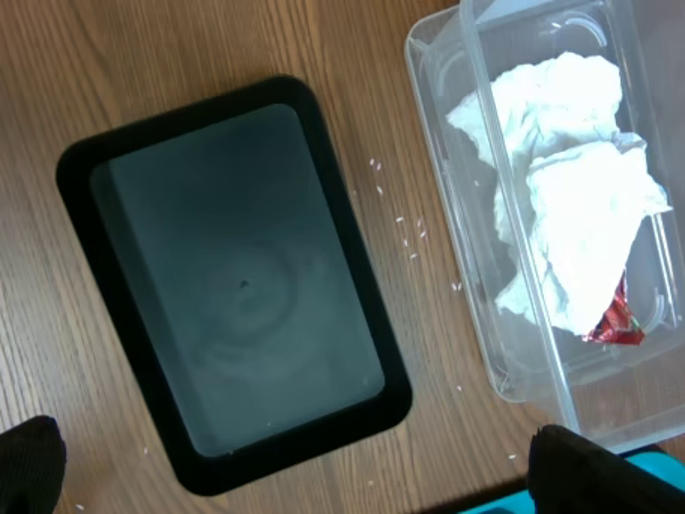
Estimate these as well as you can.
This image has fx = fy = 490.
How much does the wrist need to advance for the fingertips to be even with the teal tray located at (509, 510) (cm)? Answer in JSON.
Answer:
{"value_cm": 22.2}
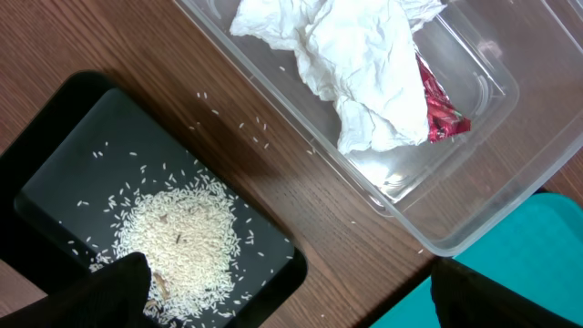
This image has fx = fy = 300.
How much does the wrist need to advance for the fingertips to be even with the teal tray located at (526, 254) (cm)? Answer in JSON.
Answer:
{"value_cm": 17.8}
